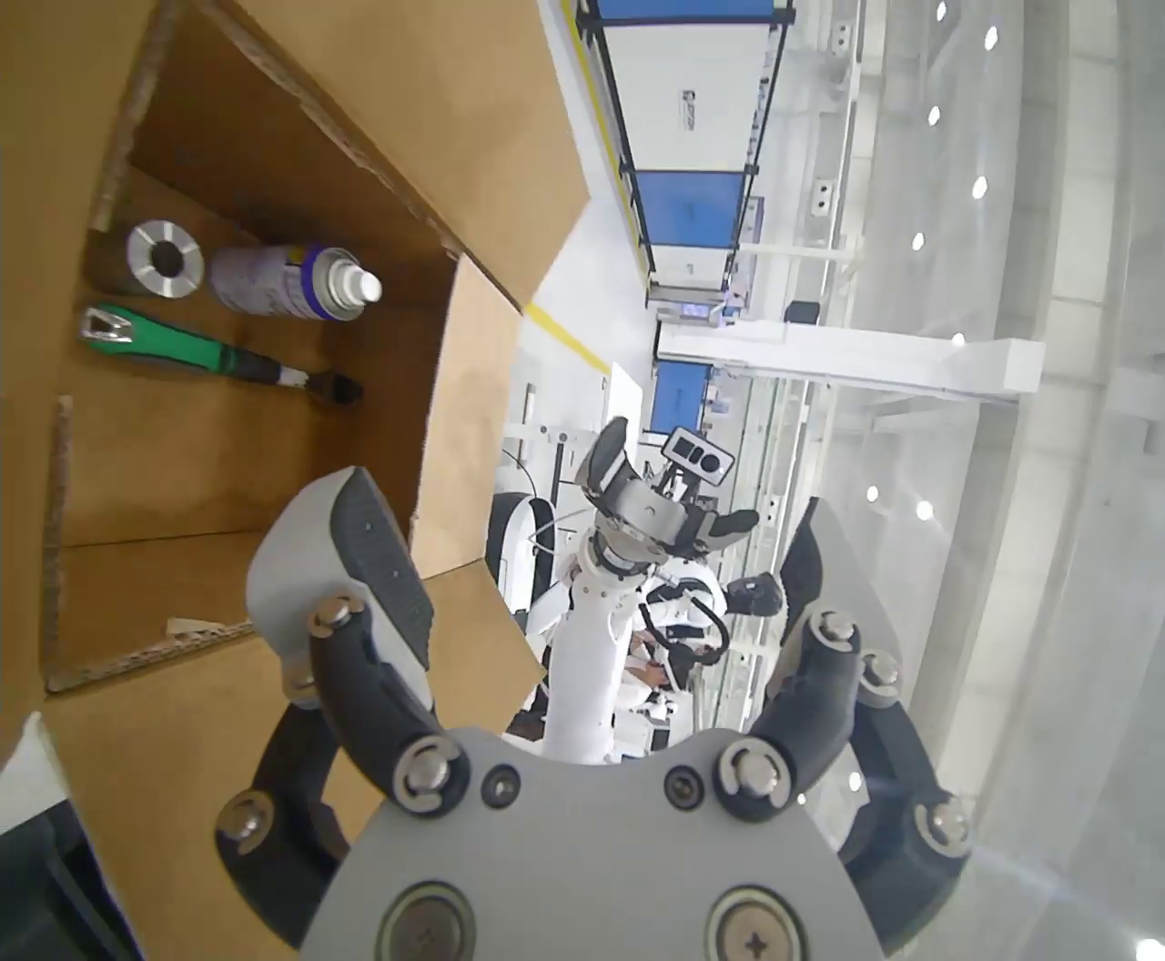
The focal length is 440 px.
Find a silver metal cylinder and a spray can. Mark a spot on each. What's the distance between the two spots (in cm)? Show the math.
Silver metal cylinder: at (163, 257), depth: about 21.4 cm
Spray can: at (286, 280), depth: about 25.5 cm
Offset across the image: about 4.1 cm
Depth offset = 25.5 - 21.4 = 4.1 cm
Straight-line distance = sqrt(offset across the image^2 + depth offset^2) = sqrt(4.1^2 + 4.1^2) = 5.8 cm
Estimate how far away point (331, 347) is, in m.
0.383
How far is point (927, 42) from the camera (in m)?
4.515
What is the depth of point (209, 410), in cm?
29.3
